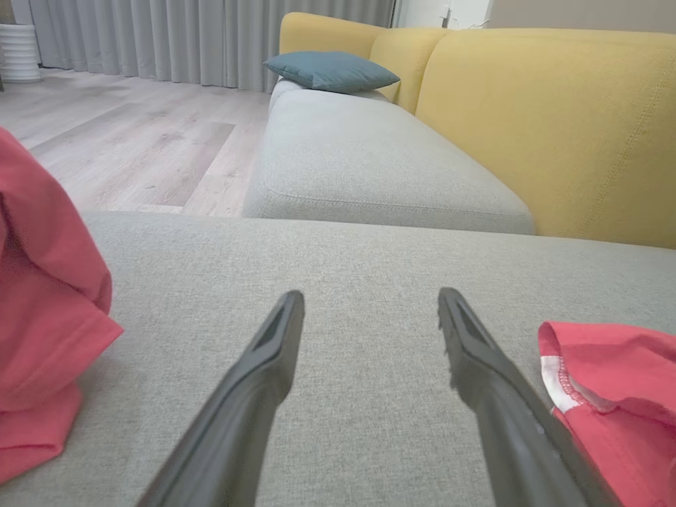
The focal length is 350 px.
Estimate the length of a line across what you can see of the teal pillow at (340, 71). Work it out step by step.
Actual size ≈ 64.9 cm
Endpoints: (265, 62), (399, 79)
Size in the image = √((399 − 265)² + (79 − 62)²) = 135 px
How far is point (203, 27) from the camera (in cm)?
291.9
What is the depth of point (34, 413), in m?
0.156
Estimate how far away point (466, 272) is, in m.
0.347
